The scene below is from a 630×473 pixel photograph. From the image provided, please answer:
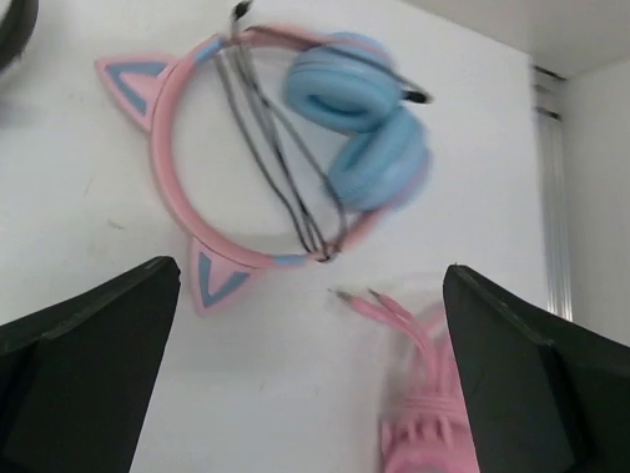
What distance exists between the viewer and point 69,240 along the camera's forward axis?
0.302 m

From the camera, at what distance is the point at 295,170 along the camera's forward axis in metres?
0.390

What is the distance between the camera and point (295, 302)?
37.9 cm

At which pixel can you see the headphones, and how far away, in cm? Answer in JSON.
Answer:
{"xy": [359, 137], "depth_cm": 39.5}

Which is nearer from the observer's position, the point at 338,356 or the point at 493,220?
the point at 338,356

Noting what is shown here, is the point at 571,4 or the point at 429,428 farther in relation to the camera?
the point at 571,4

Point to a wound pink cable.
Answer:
(428, 462)

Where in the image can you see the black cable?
[293, 207]

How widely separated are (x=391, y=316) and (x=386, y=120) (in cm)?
15.1

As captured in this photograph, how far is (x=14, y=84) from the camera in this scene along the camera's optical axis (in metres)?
0.294

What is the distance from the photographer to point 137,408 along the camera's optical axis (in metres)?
0.124

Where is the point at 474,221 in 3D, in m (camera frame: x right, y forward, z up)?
(0.163, 0.494, 0.015)

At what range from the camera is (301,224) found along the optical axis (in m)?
0.387

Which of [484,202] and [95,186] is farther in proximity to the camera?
[484,202]

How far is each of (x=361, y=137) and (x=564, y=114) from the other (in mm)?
399

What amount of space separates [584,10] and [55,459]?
0.573 metres

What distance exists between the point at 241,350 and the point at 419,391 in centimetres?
13.6

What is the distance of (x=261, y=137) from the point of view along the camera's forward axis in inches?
14.83

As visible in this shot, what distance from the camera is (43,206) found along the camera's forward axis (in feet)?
0.973

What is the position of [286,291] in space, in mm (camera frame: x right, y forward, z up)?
(-22, 376, -41)
